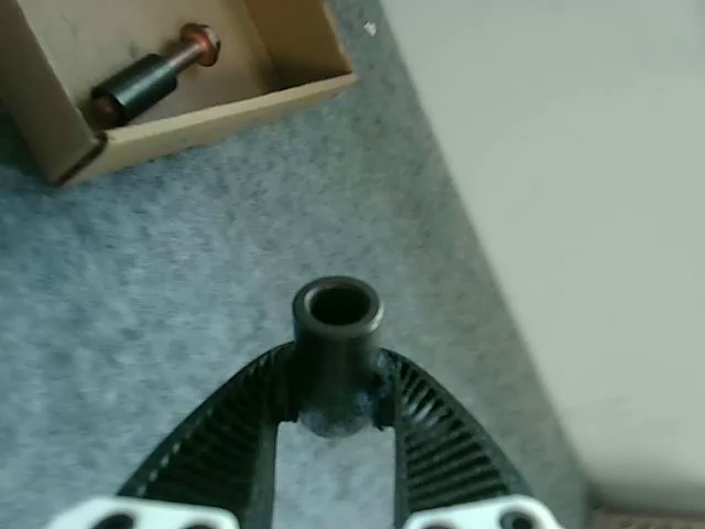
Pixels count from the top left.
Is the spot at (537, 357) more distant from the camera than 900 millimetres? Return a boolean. False
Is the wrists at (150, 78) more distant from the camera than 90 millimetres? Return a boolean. True
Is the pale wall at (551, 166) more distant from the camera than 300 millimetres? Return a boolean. True
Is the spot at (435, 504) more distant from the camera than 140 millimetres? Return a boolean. False
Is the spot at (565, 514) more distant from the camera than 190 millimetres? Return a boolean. True
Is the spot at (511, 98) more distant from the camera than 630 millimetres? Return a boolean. False
